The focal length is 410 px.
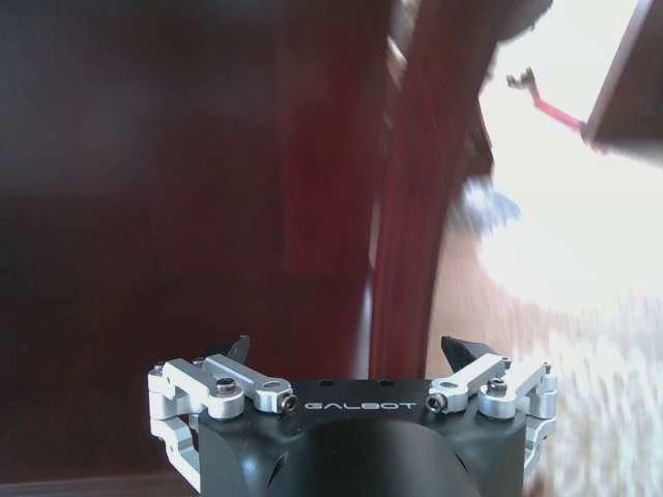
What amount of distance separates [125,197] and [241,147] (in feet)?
0.66

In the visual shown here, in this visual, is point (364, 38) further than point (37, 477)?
Yes

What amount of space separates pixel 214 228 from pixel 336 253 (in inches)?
8.75

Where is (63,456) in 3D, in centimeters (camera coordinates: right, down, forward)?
(-31.9, 24.9, 48.7)

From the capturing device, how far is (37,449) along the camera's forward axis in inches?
19.36

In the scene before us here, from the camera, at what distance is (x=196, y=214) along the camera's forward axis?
0.68 metres

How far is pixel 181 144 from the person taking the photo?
61.8cm

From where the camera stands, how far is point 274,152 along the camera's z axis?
2.129ft

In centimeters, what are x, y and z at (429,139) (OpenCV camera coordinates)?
(9.1, -10.0, 36.1)

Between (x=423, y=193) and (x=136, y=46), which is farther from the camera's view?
(x=136, y=46)

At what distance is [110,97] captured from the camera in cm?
67.4

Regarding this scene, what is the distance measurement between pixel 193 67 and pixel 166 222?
0.849ft

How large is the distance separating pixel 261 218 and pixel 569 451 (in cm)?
63.1

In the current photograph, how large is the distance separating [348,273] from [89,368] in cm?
44.8

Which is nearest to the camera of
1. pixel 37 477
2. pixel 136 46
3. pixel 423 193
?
pixel 423 193

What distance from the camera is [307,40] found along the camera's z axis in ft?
2.16

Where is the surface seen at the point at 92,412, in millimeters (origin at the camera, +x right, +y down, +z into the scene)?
(-305, 211, 524)

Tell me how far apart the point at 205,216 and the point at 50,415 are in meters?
0.35

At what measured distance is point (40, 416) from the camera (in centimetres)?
51.9

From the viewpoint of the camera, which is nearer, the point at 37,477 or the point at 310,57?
the point at 37,477

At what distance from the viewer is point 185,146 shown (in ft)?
2.04

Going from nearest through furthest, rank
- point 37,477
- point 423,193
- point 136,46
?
point 423,193
point 37,477
point 136,46

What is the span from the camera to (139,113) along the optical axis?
0.58 m
